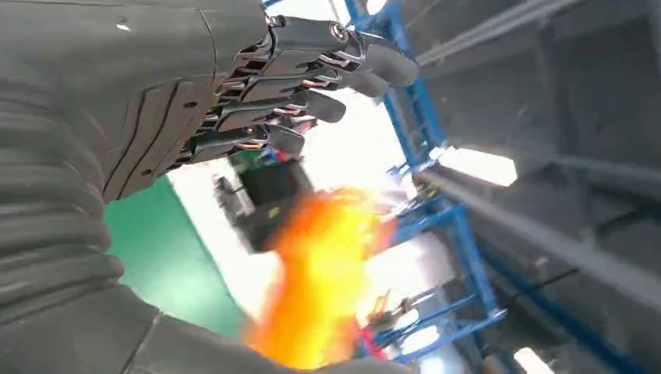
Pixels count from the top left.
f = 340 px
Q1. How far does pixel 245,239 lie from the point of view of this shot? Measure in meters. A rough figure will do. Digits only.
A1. 1.10

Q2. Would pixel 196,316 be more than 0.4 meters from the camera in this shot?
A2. yes

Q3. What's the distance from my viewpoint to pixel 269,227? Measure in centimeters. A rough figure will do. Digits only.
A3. 113

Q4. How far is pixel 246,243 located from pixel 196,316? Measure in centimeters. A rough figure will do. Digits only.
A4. 47

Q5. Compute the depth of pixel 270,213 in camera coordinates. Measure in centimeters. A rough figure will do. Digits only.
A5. 116

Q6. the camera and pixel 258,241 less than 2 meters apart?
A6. yes

